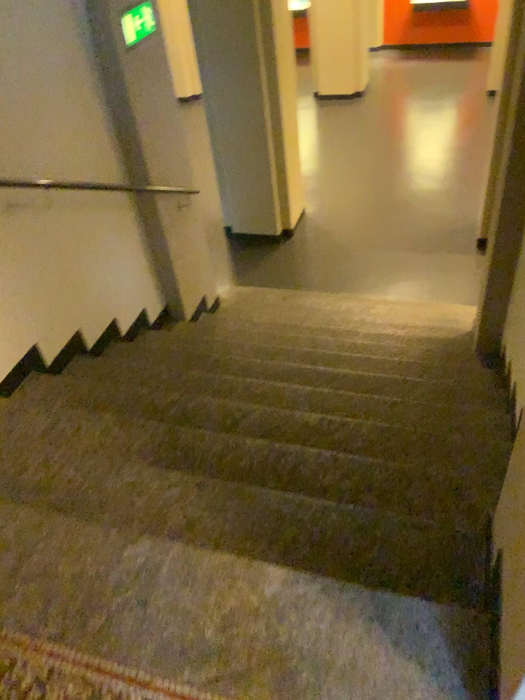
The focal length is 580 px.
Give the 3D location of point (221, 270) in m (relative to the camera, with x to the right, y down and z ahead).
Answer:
(-0.33, -0.59, 4.76)

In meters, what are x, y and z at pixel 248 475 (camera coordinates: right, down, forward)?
(-0.04, 0.45, 1.97)

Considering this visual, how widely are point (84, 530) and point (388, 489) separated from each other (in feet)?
3.06

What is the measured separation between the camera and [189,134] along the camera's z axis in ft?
12.5

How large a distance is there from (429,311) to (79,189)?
9.26 feet

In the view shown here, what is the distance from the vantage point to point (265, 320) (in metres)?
4.19

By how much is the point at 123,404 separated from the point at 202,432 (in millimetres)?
449

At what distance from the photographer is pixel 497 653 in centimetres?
102

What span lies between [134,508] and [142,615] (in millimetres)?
433

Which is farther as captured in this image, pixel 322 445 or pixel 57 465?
pixel 322 445

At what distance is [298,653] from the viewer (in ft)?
4.02

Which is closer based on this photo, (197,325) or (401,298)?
(197,325)

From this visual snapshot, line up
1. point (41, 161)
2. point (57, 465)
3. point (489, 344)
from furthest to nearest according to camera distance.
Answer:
point (489, 344) → point (41, 161) → point (57, 465)

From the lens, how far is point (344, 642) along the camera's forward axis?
123 cm

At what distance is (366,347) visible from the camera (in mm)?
3568

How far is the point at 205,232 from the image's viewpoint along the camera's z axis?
14.1 feet

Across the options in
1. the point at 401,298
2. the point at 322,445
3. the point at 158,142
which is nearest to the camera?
the point at 322,445

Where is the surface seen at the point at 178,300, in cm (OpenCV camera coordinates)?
(-59, -30, 410)

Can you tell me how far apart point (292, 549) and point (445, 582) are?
1.30ft

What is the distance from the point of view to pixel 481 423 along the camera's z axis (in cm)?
237

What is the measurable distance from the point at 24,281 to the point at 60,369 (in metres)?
0.51

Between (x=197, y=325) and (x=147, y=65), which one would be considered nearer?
(x=147, y=65)

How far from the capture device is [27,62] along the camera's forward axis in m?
2.55
